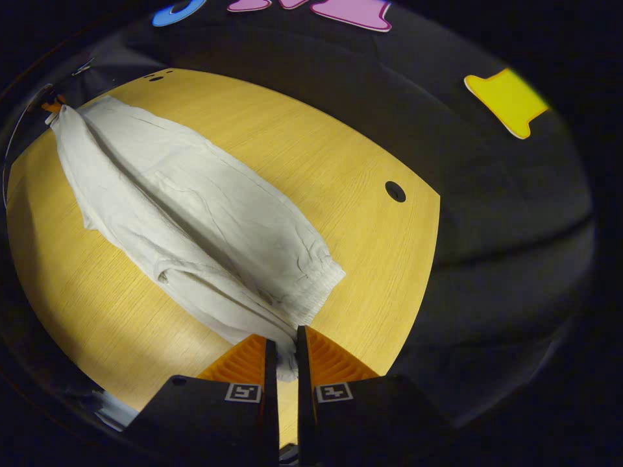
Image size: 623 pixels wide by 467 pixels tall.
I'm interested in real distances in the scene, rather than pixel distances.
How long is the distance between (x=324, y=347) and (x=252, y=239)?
0.468ft

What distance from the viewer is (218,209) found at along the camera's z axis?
200 mm

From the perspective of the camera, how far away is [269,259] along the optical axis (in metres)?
0.20

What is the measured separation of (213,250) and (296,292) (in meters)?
0.10

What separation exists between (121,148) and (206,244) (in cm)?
22.4

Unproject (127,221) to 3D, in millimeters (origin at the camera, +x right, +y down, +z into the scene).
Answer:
(-170, -15, 138)

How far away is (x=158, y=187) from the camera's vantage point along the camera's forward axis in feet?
0.59

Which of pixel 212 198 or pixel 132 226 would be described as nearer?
pixel 132 226

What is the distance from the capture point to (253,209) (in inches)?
8.57

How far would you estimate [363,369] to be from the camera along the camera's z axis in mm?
72

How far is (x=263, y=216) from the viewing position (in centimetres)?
21.9

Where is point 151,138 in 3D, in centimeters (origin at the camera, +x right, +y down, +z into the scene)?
(-22.2, -16.0, 20.2)

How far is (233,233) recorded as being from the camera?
0.650 feet

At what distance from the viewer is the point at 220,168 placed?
0.23m

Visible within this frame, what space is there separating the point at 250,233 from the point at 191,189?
0.290 ft

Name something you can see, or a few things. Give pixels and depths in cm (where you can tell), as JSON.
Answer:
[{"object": "table", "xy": [322, 143]}, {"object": "trousers", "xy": [206, 214], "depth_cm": 19.3}]

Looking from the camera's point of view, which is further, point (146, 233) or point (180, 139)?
point (180, 139)
